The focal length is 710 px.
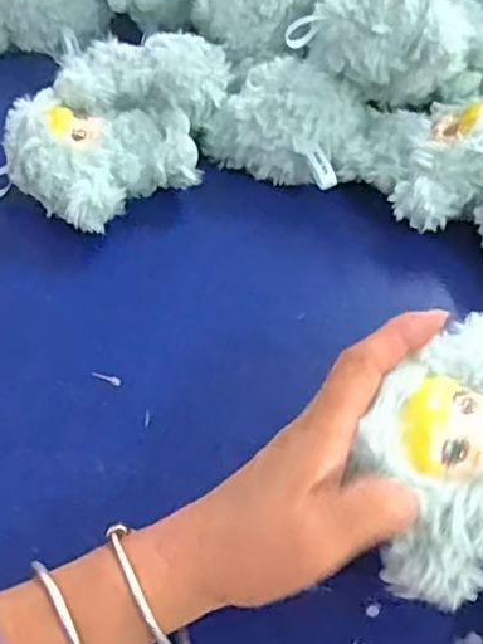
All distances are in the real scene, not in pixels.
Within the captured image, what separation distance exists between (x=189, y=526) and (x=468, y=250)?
0.955 feet

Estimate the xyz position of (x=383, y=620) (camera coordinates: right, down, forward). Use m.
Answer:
(0.069, 0.146, 0.344)

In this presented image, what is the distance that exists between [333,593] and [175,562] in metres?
0.100

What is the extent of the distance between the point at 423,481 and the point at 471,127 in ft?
0.876

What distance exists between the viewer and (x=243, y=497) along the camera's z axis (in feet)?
0.972

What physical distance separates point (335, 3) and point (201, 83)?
4.16 inches

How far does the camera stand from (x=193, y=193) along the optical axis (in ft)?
1.800

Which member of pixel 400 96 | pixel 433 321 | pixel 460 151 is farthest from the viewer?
pixel 400 96

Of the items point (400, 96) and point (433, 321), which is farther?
point (400, 96)

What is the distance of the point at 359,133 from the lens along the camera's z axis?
52.4cm

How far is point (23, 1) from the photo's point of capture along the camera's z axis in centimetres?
62.1

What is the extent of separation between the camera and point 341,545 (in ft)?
0.886

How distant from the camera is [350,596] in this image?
0.349 m

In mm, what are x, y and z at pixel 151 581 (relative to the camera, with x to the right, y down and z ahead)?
(-37, 108, 290)

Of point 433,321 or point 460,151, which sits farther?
point 460,151

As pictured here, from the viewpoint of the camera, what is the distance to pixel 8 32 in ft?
2.163

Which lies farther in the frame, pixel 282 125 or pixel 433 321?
pixel 282 125

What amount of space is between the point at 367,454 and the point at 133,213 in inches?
11.87

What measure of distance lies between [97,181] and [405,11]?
0.226m

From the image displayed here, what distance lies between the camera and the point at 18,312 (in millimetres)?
476

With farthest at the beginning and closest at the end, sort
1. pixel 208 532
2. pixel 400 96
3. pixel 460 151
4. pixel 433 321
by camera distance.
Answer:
pixel 400 96, pixel 460 151, pixel 433 321, pixel 208 532

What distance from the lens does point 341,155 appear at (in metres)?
0.519

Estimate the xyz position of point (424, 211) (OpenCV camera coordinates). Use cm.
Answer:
(11.8, -7.1, 47.4)
